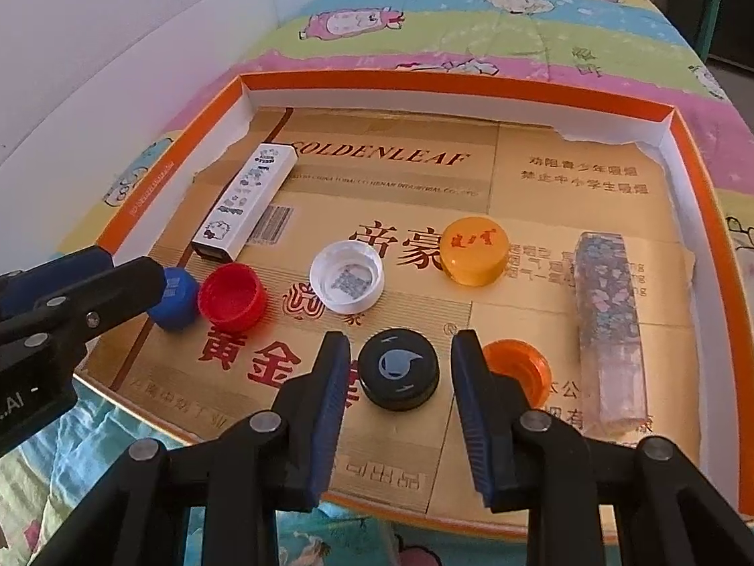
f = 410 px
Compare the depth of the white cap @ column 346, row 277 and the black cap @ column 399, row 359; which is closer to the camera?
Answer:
black cap
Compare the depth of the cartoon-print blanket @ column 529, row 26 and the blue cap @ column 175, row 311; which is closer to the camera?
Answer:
blue cap
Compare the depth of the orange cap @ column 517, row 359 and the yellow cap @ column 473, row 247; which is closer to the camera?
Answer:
orange cap
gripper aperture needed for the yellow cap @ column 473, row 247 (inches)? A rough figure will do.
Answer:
1
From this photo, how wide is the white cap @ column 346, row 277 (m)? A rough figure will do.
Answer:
0.03
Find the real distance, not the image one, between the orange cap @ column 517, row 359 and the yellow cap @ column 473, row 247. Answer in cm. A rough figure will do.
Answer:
5
